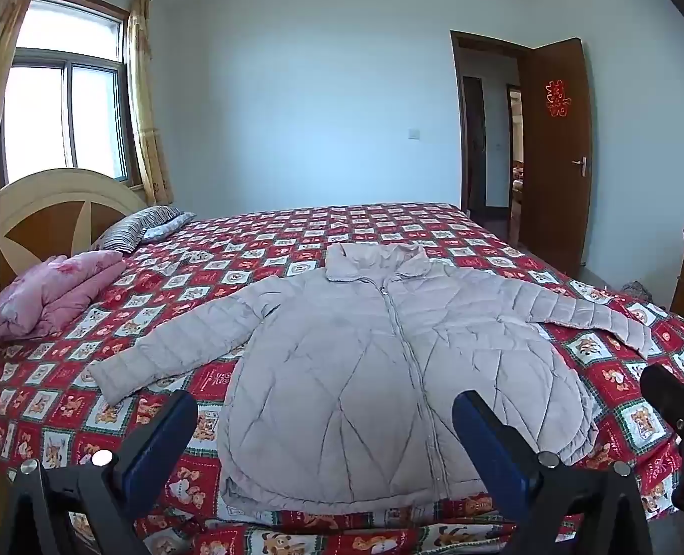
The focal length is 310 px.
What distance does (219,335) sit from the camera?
21.11 inches

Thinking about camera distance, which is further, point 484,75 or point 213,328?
point 484,75

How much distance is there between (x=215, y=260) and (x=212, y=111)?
6.347 ft

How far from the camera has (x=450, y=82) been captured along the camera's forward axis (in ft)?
7.104

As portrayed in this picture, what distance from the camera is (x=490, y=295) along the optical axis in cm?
55.4

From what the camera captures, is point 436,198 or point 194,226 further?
point 436,198

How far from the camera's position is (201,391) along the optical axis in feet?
1.374

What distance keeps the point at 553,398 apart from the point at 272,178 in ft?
8.259

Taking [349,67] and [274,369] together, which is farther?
[349,67]

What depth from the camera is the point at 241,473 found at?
10.77 inches

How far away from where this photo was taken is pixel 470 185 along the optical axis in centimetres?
406.2

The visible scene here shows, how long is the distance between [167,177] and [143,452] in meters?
2.394

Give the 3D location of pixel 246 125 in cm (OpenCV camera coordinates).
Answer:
(-77.5, -129.4, 226.8)

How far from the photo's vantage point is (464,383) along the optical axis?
36.6cm

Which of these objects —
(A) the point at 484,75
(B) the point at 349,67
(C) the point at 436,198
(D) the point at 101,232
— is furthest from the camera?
(A) the point at 484,75

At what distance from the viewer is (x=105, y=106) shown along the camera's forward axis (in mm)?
1421

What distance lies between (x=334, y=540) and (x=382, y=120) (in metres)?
2.647

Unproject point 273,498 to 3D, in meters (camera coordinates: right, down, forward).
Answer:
(-0.070, 0.232, 0.257)

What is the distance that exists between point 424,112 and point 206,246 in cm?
211.8

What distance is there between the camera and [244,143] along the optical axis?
91.69 inches

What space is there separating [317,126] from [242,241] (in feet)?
5.263

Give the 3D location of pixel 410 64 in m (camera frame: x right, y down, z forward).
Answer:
(0.603, -1.820, 2.111)

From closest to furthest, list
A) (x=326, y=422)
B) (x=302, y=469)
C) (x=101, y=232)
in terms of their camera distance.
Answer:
(x=302, y=469) → (x=326, y=422) → (x=101, y=232)
